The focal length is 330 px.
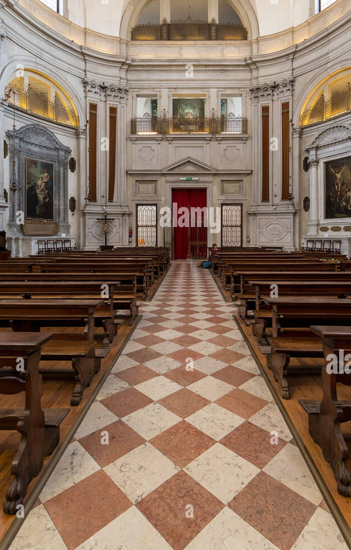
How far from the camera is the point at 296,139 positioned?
14.3 meters

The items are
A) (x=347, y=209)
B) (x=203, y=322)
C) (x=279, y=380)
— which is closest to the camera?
(x=279, y=380)

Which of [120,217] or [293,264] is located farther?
[120,217]

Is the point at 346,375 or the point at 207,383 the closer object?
the point at 346,375

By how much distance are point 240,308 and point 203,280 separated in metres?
4.17

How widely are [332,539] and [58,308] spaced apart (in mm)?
2435

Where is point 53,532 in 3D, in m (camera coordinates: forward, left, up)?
(1.73, 0.58, -1.21)

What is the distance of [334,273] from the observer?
14.6 ft

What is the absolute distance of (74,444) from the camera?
2.39 meters

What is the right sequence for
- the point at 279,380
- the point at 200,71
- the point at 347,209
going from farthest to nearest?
the point at 200,71 > the point at 347,209 > the point at 279,380

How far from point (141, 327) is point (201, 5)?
18839 millimetres

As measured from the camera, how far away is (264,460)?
217cm

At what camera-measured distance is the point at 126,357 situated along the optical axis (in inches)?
154

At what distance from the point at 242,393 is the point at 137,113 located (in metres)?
16.5

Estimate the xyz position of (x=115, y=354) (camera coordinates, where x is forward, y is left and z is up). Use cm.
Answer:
(398, 69, -90)

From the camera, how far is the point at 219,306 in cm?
629

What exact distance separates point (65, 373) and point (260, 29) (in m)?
18.0

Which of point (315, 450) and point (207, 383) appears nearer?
point (315, 450)

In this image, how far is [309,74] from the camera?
13.6m

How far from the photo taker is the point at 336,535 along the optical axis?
5.41 feet

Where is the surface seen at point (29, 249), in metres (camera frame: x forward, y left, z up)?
(12.62, 5.49, 1.02)

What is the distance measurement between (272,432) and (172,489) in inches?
33.9

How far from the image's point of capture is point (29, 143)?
492 inches
